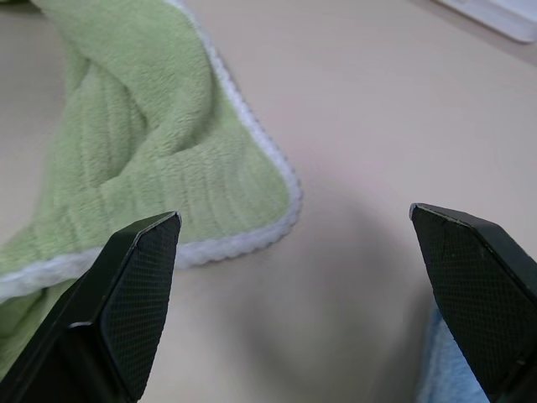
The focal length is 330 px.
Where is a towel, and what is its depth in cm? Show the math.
Position in the image: (159, 134)
Opposite edges: (43, 188), (299, 188)
Apparent size = 299 − 43 = 256 px
Real size ≈ 13.2 cm
Depth = focal length × real size ÷ apparent size = 330 × 13.2 ÷ 256 = 17.0 cm
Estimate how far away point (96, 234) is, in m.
0.147
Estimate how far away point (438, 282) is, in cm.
8.7
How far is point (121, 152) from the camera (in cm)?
17.5
